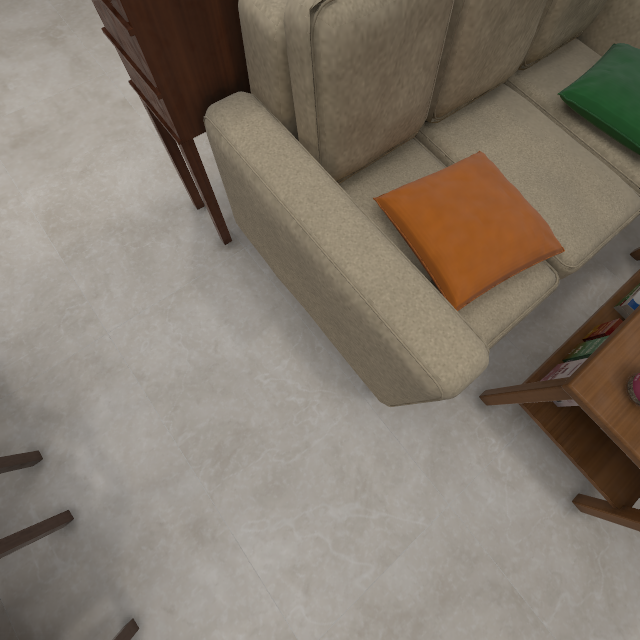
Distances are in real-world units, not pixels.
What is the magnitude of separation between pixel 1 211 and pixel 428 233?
5.442 feet

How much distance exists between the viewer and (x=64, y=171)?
4.412 feet

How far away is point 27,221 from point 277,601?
1664mm

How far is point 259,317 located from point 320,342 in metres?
0.253

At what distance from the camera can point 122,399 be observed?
1.080m

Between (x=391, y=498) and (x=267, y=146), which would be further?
(x=391, y=498)

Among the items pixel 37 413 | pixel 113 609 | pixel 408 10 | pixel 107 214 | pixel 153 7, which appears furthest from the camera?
pixel 107 214

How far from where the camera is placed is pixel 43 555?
93.5 cm

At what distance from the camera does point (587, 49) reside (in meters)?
1.127

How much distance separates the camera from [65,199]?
1304mm

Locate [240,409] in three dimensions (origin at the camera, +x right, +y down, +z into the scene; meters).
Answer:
(-0.279, 0.314, 1.093)

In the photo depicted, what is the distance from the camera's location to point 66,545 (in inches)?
37.22

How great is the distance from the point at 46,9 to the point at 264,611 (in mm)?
2891

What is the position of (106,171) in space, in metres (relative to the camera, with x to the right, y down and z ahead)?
(-0.929, -0.646, 1.357)

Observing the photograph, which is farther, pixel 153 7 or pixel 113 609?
pixel 113 609

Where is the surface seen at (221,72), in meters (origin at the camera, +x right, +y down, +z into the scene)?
(-0.230, -0.577, 0.728)

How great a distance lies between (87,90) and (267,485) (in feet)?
6.379

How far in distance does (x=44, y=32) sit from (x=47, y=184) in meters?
0.961

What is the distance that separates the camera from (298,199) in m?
0.657

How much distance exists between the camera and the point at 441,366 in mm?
568

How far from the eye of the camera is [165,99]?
0.697m

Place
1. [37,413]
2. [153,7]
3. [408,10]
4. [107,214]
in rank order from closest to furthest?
[153,7] < [408,10] < [37,413] < [107,214]
